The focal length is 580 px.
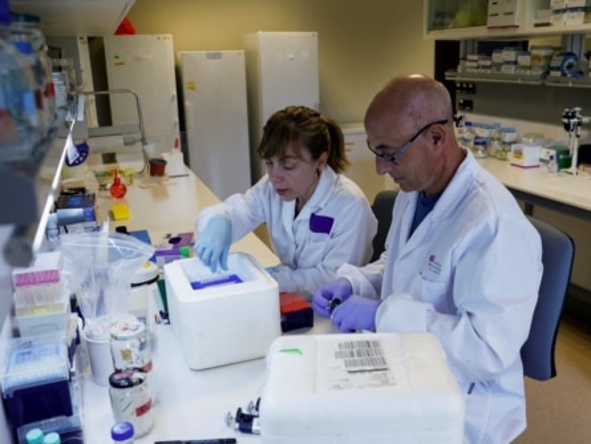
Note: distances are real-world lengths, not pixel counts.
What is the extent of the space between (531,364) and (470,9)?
3209 millimetres

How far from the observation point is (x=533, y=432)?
88.1 inches

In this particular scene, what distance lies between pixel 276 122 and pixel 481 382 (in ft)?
3.38

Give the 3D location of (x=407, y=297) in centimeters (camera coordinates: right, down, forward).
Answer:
(25, 17, 128)

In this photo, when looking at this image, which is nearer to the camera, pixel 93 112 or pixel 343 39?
pixel 93 112

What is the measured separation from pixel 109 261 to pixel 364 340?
107cm

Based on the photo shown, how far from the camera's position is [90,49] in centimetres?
508

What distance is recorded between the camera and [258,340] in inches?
51.2

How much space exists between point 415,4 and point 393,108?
201 inches

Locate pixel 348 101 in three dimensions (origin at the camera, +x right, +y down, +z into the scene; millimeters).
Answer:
(554, -1239, 5995)

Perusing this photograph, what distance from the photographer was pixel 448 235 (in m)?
1.35

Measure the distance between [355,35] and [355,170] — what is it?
1.44 m

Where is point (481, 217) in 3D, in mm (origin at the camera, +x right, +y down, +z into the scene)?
(412, -10, 1253)

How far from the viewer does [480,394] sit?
4.23 ft

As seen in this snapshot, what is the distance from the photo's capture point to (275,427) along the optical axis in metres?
0.77

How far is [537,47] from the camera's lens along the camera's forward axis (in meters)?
3.47

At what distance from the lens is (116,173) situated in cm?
333

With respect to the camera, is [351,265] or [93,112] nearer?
[351,265]

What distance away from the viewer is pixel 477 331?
3.87ft

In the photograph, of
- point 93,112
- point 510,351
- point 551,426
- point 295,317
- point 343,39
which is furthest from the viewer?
point 343,39

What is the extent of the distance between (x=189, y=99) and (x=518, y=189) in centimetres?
310

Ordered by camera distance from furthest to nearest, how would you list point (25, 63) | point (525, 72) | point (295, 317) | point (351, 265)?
point (525, 72) > point (351, 265) > point (295, 317) > point (25, 63)

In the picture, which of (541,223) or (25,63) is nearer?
(25,63)
